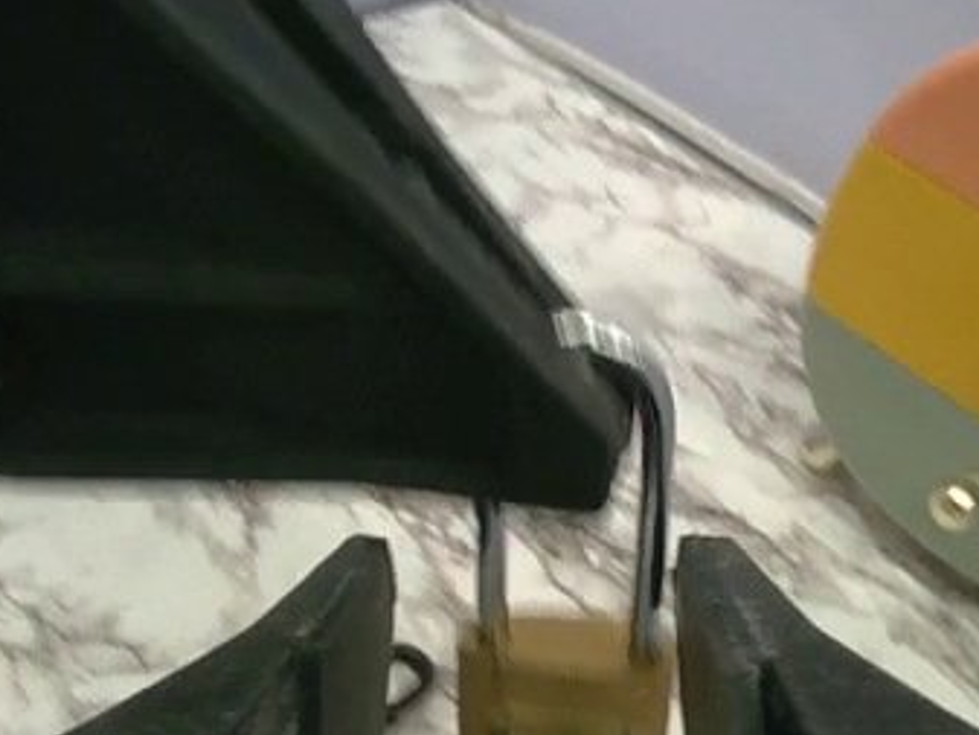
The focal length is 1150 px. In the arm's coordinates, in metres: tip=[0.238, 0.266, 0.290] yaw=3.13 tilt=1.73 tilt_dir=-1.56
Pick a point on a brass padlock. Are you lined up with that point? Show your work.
Brass padlock: pixel (567, 710)
Spot straight below the gripper: (537, 555)
Gap right in the picture ≈ 0.007 m
Gap up in the picture ≈ -0.010 m
Picture right, in the arm's axes = (cos(yaw), sin(yaw)) = (cos(3.13), sin(3.13)) = (-1.000, 0.012)
Picture up, in the arm's axes = (-sin(yaw), cos(yaw)) = (-0.012, -1.000)
Move = gap right * picture right + gap up * picture up = 0.007 * (-1.000, 0.012) + (-0.010) * (-0.012, -1.000) = (-0.007, 0.010) m
Target = tip + move = (0.238, 0.266) + (-0.007, 0.010) = (0.231, 0.276) m
Length of the move = sqrt((-0.007)^2 + 0.010^2) = 0.012 m
Lined up (within 0.02 m)? 0.012 < 0.02, so yes
